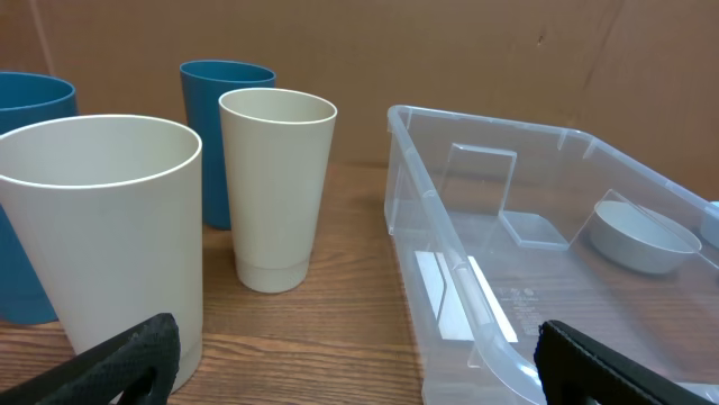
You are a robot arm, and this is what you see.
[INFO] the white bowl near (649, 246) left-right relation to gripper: Right.
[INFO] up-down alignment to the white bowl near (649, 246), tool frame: Down: 13 centimeters.
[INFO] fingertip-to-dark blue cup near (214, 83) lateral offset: Left: 13 centimeters.
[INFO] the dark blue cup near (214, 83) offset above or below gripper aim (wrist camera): Up: 3 centimeters.
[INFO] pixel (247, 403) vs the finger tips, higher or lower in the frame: Lower.
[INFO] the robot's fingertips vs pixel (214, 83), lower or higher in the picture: Lower.
